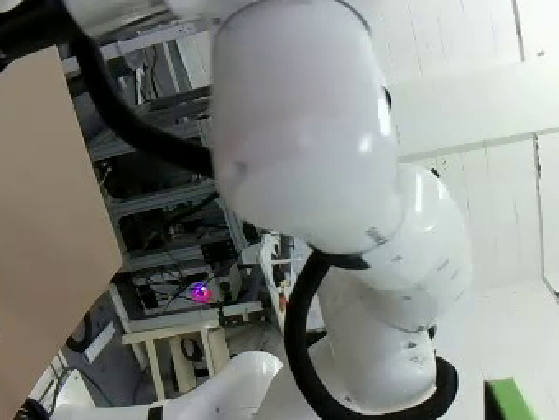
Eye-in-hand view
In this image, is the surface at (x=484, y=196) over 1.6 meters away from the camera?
Yep.
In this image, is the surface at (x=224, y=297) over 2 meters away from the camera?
Yep.
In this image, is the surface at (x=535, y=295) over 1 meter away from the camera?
Yep.
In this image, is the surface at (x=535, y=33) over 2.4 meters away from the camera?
Yep.
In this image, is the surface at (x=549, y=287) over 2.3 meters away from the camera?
Yep.
